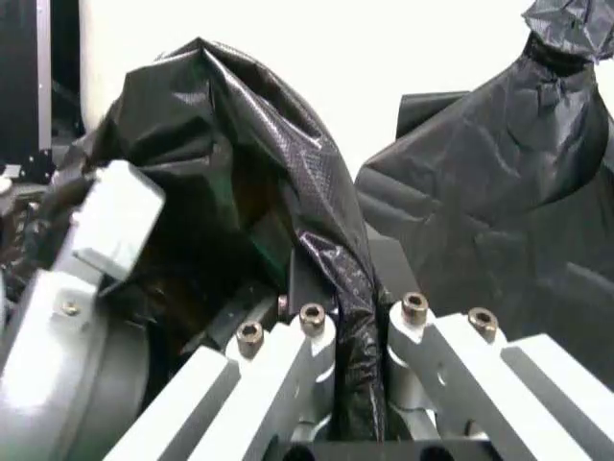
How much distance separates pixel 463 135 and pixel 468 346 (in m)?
0.286

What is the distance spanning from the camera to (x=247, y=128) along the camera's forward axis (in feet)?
0.386

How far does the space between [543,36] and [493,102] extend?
5.2 centimetres

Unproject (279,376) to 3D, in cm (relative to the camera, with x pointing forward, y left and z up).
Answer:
(7.1, 0.5, -2.5)

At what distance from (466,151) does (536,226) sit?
3.33 inches

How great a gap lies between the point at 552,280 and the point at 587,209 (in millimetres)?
58

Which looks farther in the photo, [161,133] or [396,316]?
[161,133]

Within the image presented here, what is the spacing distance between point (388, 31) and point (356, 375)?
33.3 centimetres

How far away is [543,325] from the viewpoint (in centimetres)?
31.2

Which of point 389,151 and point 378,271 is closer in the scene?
point 378,271

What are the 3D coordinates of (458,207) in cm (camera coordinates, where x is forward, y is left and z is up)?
(31.8, -15.9, 1.9)

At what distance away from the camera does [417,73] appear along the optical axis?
1.109ft

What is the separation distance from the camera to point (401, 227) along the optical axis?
0.345 m

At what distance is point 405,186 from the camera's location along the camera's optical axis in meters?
0.343

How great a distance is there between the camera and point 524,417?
0.186ft

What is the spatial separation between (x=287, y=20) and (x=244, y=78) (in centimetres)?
32.9

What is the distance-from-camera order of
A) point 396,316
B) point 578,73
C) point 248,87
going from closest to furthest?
point 396,316 < point 248,87 < point 578,73

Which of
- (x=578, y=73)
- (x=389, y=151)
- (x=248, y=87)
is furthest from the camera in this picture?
(x=389, y=151)

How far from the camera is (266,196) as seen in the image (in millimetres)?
130

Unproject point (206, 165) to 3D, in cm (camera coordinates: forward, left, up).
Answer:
(13.1, 4.0, 2.1)

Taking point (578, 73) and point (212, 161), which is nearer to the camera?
point (212, 161)

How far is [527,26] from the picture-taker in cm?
28.8

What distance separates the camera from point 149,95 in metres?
0.131
